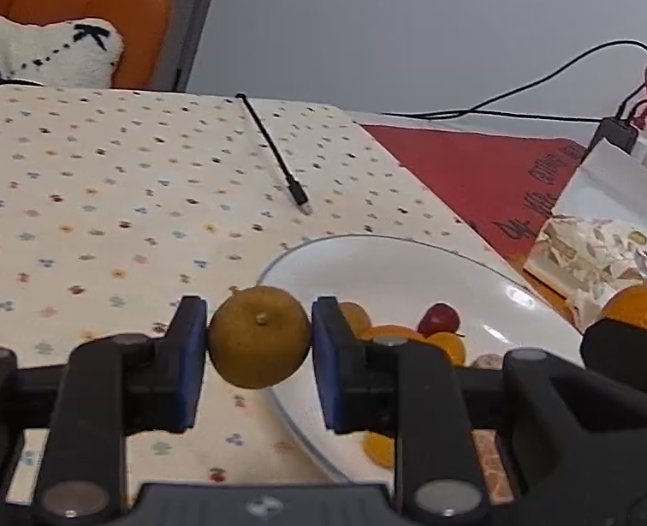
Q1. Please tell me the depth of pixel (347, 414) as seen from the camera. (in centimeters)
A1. 11

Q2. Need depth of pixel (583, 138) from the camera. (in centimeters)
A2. 92

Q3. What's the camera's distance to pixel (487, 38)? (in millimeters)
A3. 1049

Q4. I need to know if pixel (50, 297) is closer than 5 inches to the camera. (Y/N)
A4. N.

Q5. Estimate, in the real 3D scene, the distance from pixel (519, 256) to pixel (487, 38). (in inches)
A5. 26

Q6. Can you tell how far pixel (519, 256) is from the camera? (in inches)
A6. 20

